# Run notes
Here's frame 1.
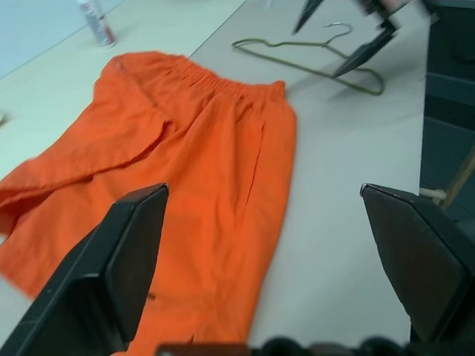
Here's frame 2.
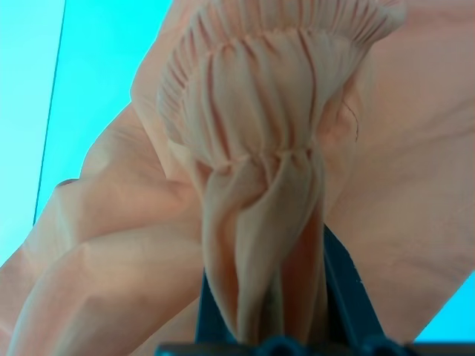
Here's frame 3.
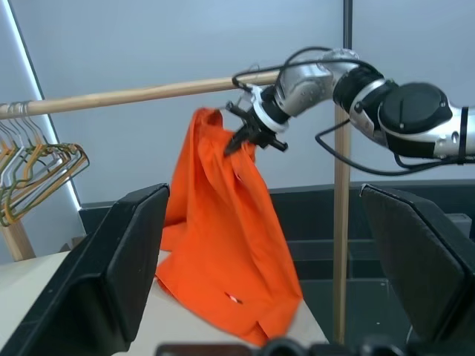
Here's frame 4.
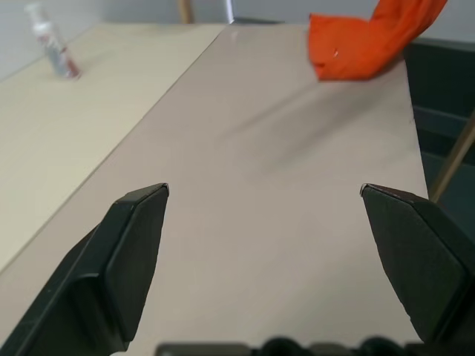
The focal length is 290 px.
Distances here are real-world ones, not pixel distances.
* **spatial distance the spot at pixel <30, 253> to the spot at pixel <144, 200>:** 271 millimetres
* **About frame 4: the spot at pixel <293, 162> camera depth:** 337 millimetres
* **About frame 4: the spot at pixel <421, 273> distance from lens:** 72 millimetres
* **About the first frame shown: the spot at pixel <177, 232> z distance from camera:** 266 millimetres
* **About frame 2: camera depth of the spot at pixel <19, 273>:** 138 millimetres
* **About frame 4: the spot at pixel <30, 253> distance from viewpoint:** 278 millimetres
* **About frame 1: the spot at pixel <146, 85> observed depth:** 429 millimetres
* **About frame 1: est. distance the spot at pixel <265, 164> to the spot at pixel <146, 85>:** 240 millimetres
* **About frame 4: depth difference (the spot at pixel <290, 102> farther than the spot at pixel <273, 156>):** 87 millimetres
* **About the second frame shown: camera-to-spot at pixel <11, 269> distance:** 139 millimetres
